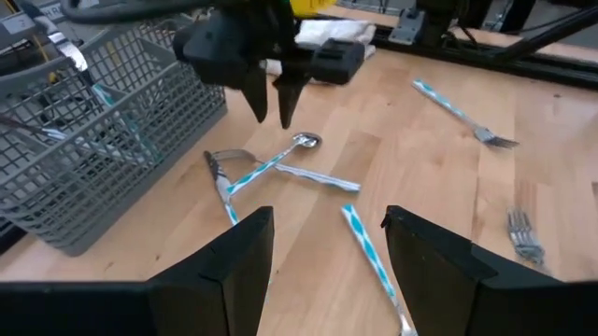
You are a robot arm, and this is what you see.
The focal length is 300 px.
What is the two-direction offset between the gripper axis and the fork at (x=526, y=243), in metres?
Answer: right 0.248 m, then down 0.140 m
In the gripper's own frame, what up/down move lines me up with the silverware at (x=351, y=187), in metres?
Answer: down 0.097 m
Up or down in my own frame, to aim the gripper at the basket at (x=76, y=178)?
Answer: down
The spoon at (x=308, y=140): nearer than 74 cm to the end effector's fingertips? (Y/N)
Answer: Y
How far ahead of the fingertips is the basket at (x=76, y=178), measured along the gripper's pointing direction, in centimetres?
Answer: 18.9 cm
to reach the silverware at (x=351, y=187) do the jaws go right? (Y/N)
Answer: Y
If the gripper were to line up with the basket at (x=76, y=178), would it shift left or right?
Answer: left
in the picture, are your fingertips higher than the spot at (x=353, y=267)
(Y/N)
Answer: Y
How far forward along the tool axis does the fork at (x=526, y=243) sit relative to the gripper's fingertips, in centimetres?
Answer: 20.1 cm
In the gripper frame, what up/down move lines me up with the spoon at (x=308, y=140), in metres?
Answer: down 0.056 m
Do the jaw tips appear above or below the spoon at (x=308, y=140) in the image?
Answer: below
